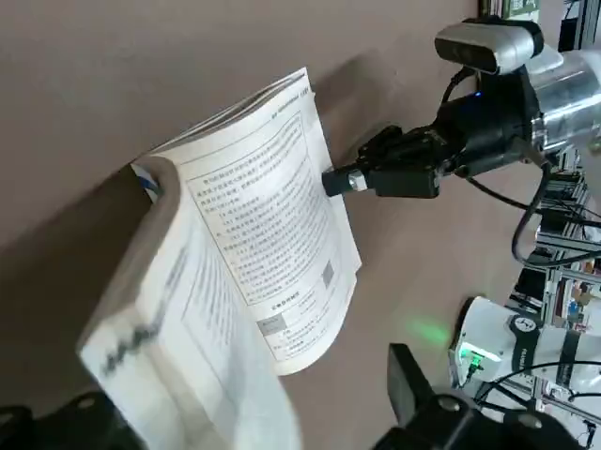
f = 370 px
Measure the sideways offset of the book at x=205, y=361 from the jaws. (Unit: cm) Left: 2.6 cm
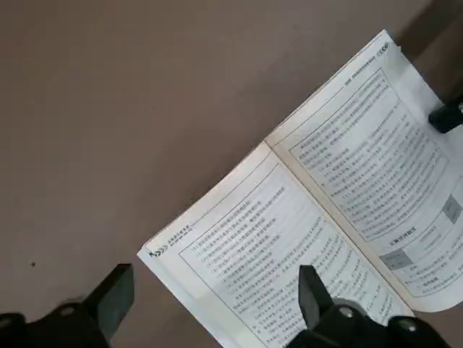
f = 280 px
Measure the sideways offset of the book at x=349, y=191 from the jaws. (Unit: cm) Right: 11.4 cm
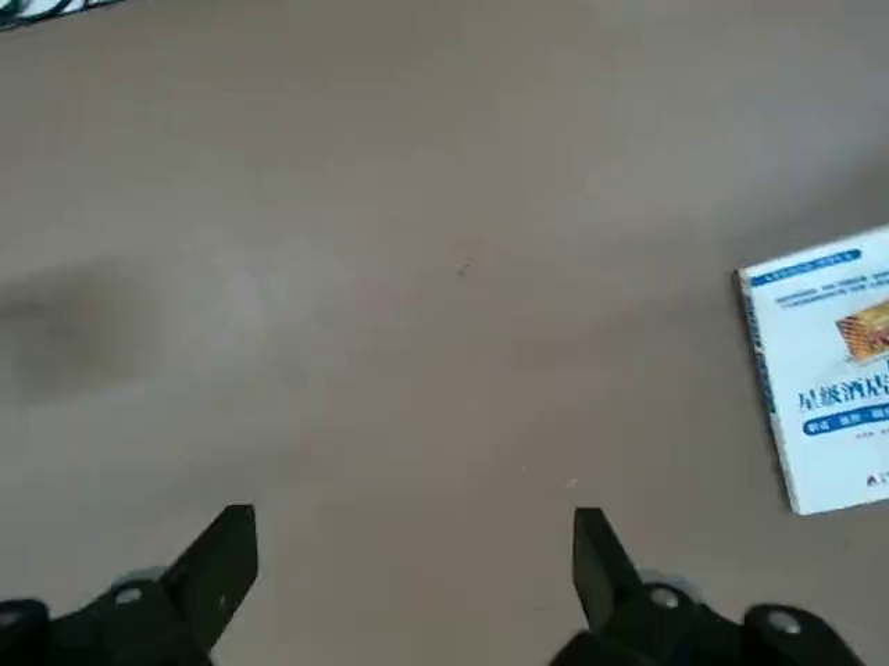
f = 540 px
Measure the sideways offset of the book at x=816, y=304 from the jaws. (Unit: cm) Right: 31.7 cm
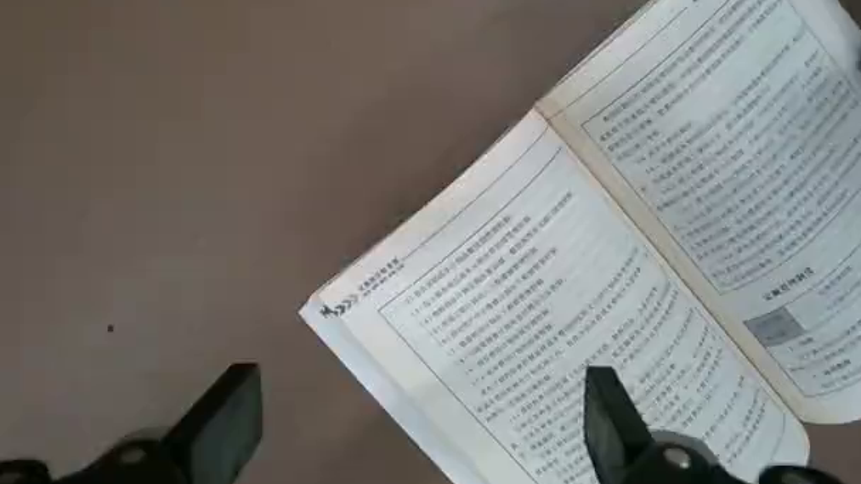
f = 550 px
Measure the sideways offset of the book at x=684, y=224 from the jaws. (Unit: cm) Right: 12.2 cm
